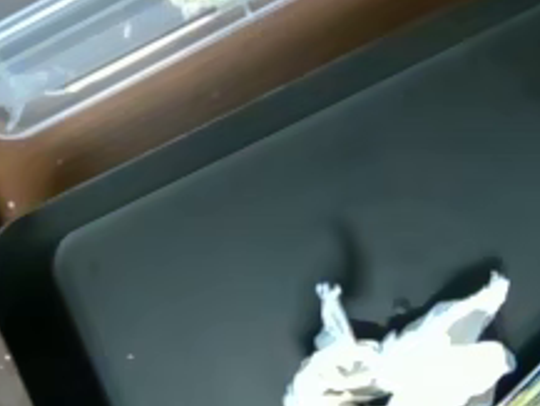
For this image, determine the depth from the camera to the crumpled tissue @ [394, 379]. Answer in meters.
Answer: 0.302 m
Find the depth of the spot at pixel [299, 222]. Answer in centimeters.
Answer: 32.0 cm
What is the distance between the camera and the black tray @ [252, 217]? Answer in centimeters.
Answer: 32.4 cm
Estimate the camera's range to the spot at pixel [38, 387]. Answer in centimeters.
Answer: 31.5 cm
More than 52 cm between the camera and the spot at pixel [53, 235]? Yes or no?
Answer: no
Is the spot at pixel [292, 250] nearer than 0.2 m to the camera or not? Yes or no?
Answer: no
